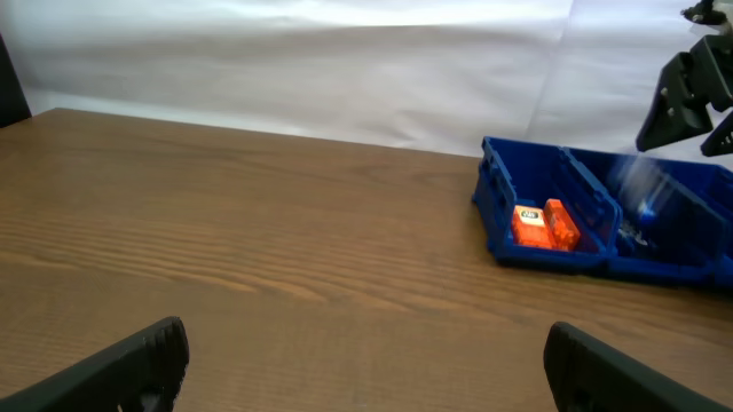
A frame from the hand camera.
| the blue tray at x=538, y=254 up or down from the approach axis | down |
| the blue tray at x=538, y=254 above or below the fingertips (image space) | above |
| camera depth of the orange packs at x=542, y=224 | 0.39 metres |
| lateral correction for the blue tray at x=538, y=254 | right |
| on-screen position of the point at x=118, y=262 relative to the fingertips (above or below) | above |
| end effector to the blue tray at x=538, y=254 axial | 0.24 metres |
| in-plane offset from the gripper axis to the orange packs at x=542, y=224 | 0.18 metres to the right, 0.12 metres down |
